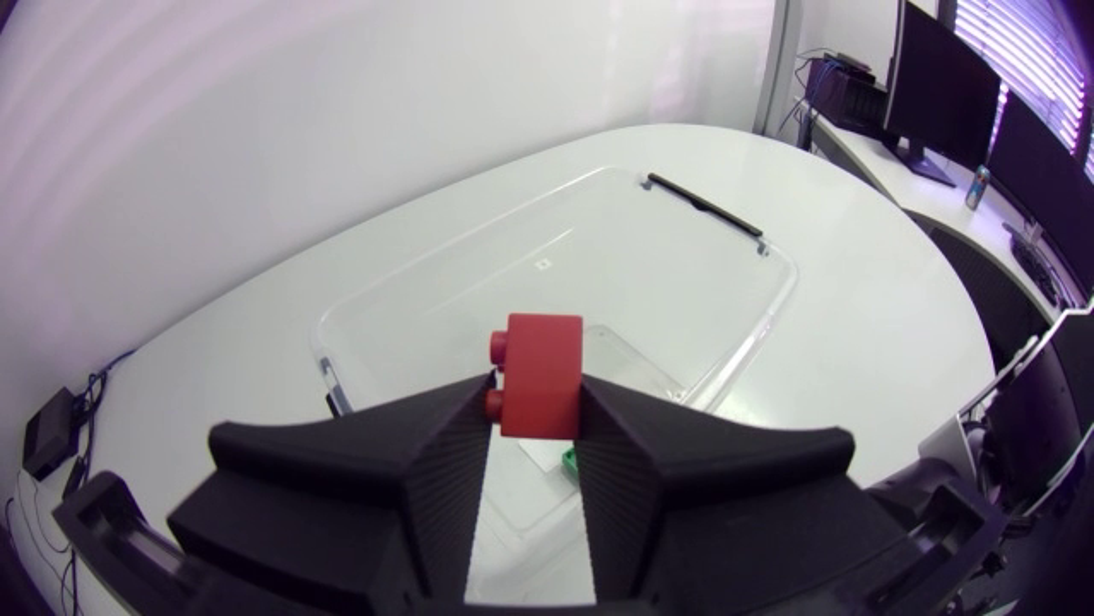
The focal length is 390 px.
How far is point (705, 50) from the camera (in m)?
0.864
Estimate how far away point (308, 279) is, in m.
0.497
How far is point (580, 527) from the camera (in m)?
0.268
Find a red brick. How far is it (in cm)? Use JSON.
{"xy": [544, 367], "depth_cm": 10.1}
